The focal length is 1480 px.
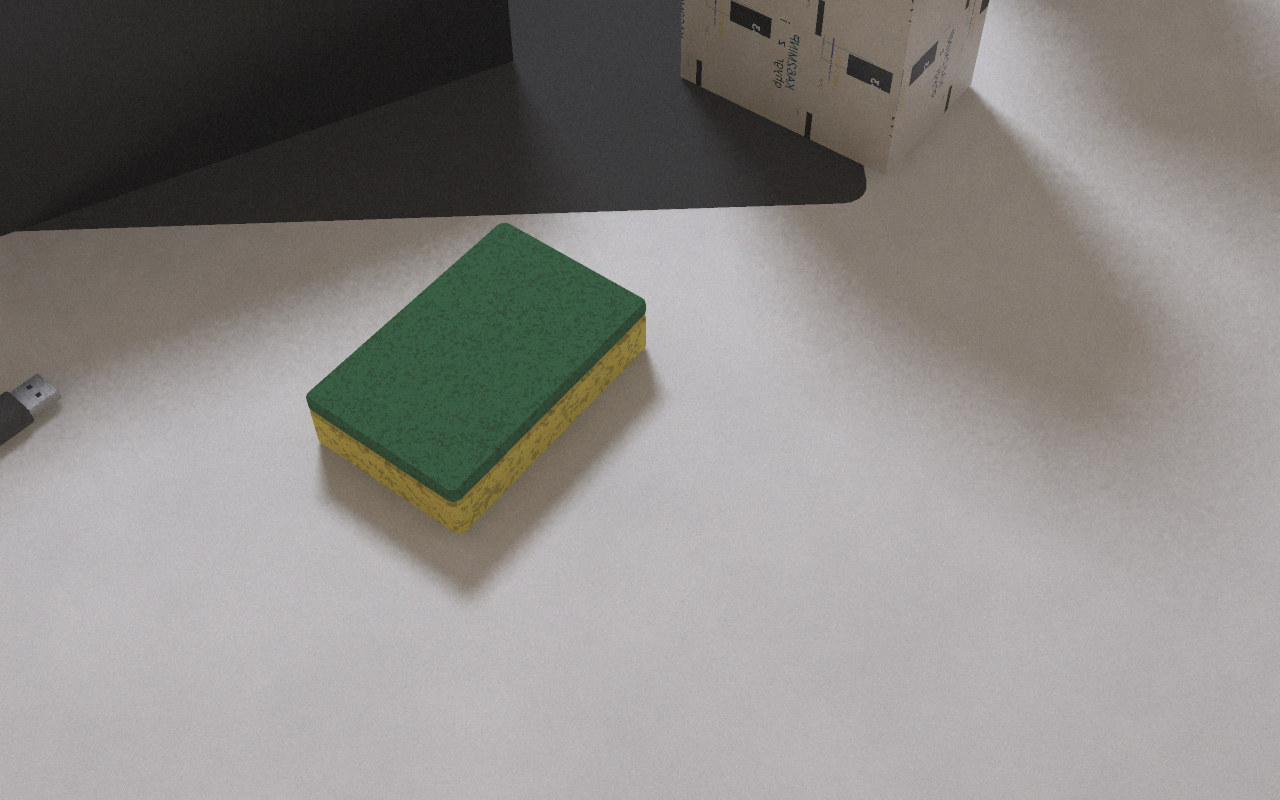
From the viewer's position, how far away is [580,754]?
1.425ft

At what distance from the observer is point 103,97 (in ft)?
1.786

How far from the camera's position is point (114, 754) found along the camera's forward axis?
435mm

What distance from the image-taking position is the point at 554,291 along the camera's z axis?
513 millimetres

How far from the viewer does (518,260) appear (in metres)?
0.522

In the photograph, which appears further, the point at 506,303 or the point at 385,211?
the point at 385,211

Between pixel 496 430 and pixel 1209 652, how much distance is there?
0.232 m

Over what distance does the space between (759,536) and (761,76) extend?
0.205 metres

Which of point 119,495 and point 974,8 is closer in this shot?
point 119,495

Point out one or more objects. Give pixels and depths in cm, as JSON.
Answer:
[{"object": "sponge", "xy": [479, 375], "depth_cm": 49.0}]

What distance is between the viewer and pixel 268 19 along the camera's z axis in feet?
1.820

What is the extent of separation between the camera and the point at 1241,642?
1.494ft

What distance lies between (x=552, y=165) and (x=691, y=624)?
0.213 metres

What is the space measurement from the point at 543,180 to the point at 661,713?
0.233 metres

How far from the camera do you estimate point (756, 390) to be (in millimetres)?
518

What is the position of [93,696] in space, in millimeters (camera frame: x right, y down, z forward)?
(-165, 90, 447)

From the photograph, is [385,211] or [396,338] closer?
[396,338]

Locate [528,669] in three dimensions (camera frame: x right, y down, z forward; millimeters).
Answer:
(-34, 82, 451)
